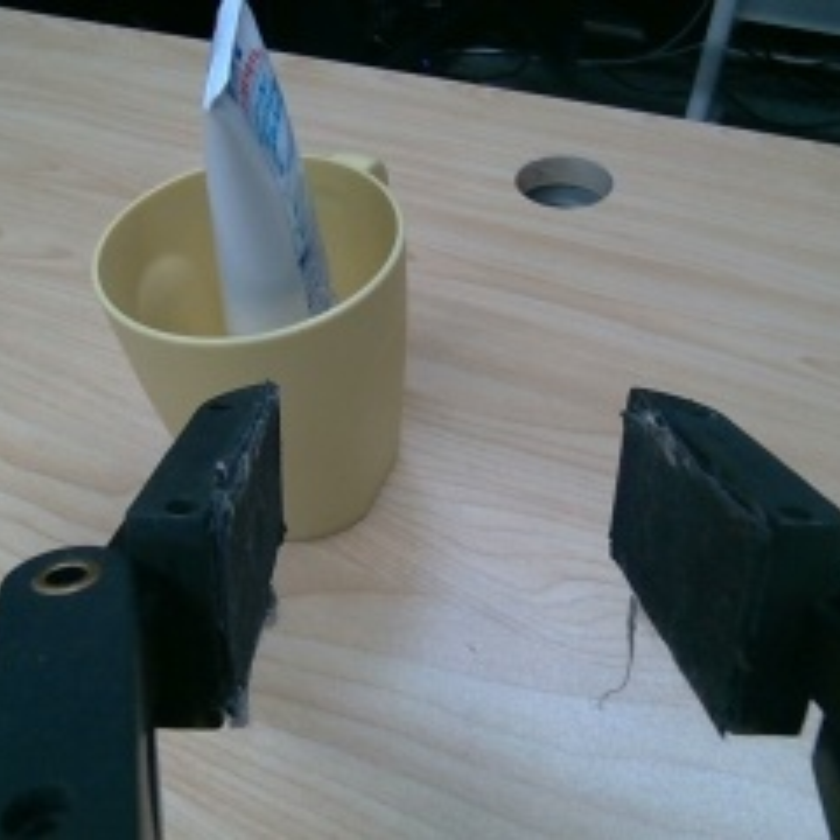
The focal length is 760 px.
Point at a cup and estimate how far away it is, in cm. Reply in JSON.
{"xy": [330, 358], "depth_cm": 19.4}
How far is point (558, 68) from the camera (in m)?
1.76
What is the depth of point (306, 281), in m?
0.19
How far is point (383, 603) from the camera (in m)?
0.24
